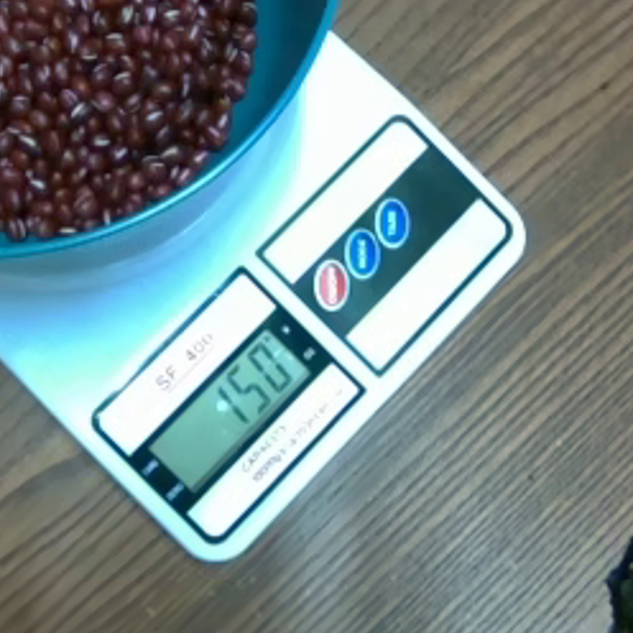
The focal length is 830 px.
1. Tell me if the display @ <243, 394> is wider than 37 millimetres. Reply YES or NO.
NO
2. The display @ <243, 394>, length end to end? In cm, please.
5 centimetres
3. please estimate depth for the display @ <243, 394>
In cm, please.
26 centimetres
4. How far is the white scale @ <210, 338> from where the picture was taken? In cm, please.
26 centimetres
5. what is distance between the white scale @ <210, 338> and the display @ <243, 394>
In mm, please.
20 millimetres
